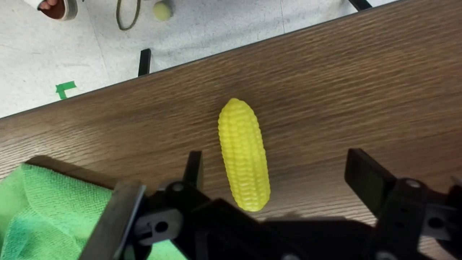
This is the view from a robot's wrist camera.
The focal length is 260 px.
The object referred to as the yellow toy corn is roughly 83 millimetres long.
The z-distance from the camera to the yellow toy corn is 181 millimetres.
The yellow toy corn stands 43 millimetres high.
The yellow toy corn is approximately 30 millimetres in width.
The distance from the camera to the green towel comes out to 238 millimetres.
